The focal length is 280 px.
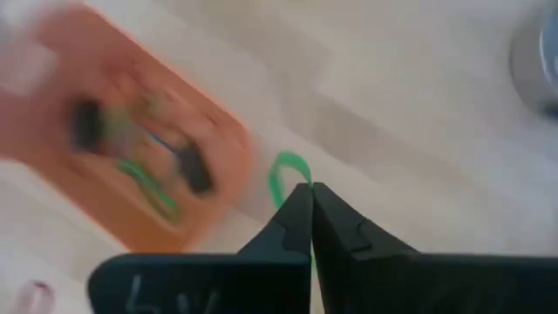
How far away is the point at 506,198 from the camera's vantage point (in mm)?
268

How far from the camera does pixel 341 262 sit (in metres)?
0.064

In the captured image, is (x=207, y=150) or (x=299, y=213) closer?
(x=299, y=213)

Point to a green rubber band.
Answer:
[277,174]

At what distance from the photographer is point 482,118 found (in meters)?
0.273

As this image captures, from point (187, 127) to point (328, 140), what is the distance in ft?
0.455

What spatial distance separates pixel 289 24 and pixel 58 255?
0.325 metres

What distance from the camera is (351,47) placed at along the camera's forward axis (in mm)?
281

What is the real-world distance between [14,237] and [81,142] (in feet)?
0.416

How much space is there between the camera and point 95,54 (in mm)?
270

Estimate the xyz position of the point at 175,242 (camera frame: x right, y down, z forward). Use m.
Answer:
(-0.096, 0.081, 0.266)

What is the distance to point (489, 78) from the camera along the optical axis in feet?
0.903

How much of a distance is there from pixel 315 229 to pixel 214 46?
252 mm

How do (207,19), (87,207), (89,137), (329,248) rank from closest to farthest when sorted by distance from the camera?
1. (329,248)
2. (87,207)
3. (89,137)
4. (207,19)

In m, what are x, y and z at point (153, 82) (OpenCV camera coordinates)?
(-0.123, -0.074, 0.281)

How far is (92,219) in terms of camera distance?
23.0 cm

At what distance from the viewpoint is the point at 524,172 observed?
0.883 ft

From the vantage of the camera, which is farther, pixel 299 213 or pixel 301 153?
pixel 301 153
